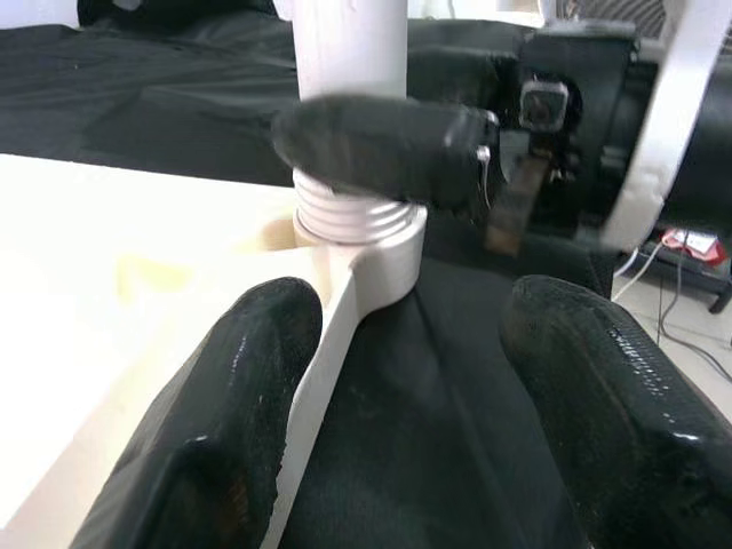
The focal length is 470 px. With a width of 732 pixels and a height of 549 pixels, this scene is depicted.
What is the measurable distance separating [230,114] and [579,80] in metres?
0.262

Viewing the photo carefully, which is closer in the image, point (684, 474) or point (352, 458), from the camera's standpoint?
point (684, 474)

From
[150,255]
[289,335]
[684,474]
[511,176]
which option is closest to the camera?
[684,474]

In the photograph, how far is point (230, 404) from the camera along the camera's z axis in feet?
0.198

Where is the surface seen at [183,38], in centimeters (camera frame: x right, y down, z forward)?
(-18.7, -23.9, 45.6)

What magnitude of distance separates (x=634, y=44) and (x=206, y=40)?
44.3cm

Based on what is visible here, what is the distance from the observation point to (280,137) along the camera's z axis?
143 millimetres

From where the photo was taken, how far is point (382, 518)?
126mm

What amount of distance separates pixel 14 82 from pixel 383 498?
1.443ft

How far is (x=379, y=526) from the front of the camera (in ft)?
0.408

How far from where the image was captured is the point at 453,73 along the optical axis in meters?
0.139

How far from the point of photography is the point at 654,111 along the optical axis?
100mm

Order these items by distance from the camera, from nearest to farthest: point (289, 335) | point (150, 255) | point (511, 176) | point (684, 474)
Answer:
1. point (684, 474)
2. point (289, 335)
3. point (511, 176)
4. point (150, 255)

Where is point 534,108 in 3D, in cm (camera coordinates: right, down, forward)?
(4.1, -4.2, 11.5)

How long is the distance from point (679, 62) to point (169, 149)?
26.1 centimetres

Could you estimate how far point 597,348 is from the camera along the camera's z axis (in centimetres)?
6.7

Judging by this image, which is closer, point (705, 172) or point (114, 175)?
point (705, 172)

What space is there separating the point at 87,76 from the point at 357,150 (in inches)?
15.00

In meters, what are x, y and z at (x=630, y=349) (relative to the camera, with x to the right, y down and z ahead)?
(0.037, 0.010, 0.065)

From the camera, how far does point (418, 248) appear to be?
18.2 cm

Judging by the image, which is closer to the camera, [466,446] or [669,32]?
[669,32]

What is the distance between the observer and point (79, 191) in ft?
0.653
